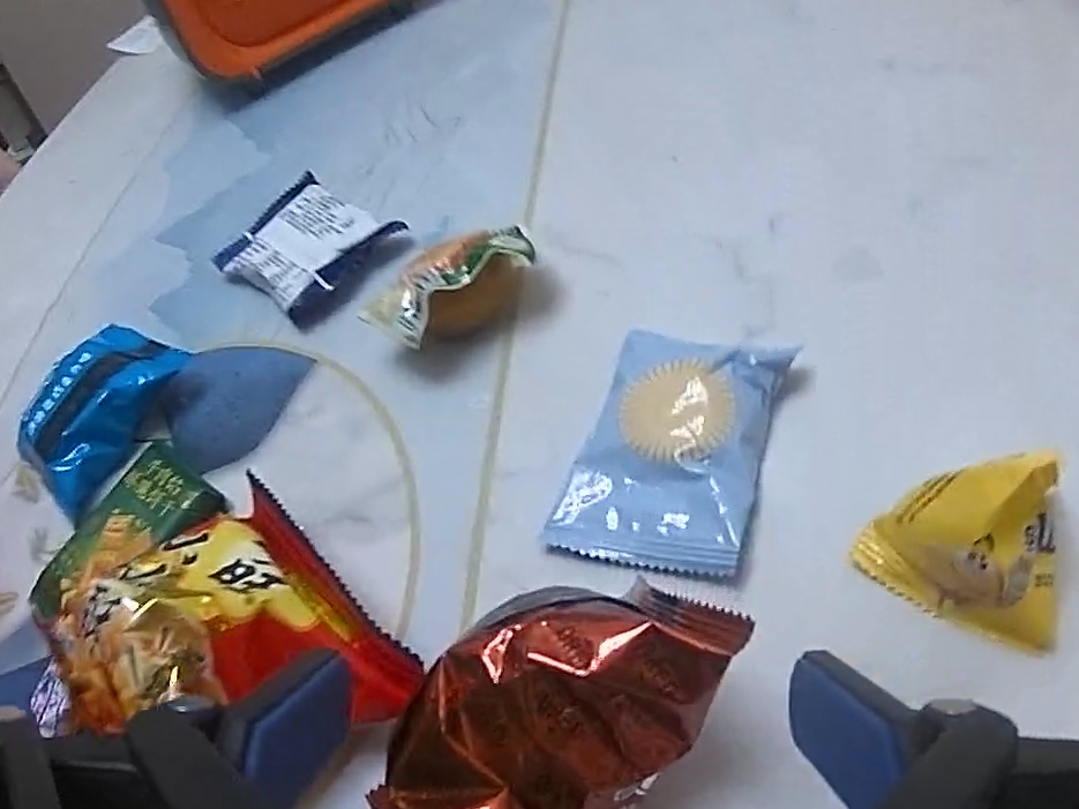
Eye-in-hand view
Input: If a caption for this image read 'the pale blue pack at column 671, row 506 is on the right, the yellow pouch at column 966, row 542 is on the left', would the caption contain an error?
Output: Yes.
Input: If you covered the right half of this photo with your hand, would most of the yellow pouch still be visible?
Output: No.
Input: For a loop over y counting down from height-1 in top-left-origin pixel coordinates, which is reached first, the yellow pouch or the crinkled copper foil pack at column 536, row 731?
Output: The crinkled copper foil pack.
Input: Is it correct to say that the crinkled copper foil pack at column 536, row 731 sits farther from the camera than the pale blue pack at column 671, row 506?
Output: No.
Input: A horizontal line sweeps up the photo from the bottom edge. Which of the crinkled copper foil pack at column 536, row 731 or the yellow pouch does it touch first?
Output: The crinkled copper foil pack.
Input: Would a depth camera at this viewpoint give the pale blue pack at column 671, row 506 a greater depth reading than the crinkled copper foil pack at column 536, row 731?
Output: Yes.
